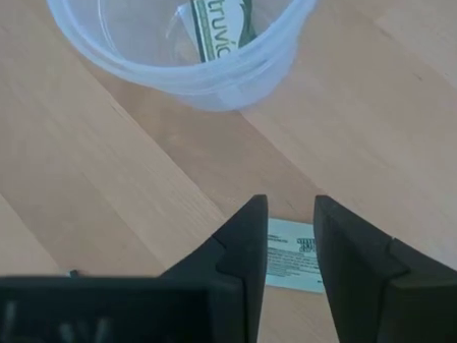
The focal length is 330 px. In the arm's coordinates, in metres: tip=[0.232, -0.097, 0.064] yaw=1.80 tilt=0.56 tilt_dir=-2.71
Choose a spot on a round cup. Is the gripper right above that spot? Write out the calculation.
Round cup: at (120, 17)
Where the gripper would land: (292, 217)
Offset right in the image ≈ -0.081 m
Offset up in the image ≈ 0.095 m
Image right, in the arm's axes = (cos(yaw), sin(yaw)) = (cos(1.80), sin(1.80)) = (-0.227, 0.974)
Image up, in the arm's axes = (-sin(yaw), cos(yaw)) = (-0.974, -0.227)
Move = offset right × image right + offset up × image up = -0.081 × (-0.227, 0.974) + 0.095 × (-0.974, -0.227) = (-0.074, -0.100) m
Target = tip + move = (0.232, -0.097) + (-0.074, -0.100) = (0.158, -0.197) m
Length of the move = √((-0.074)² + (-0.100)²) = 0.124 m
Lined up (within 0.02 m)? 0.124 ≥ 0.02, so no
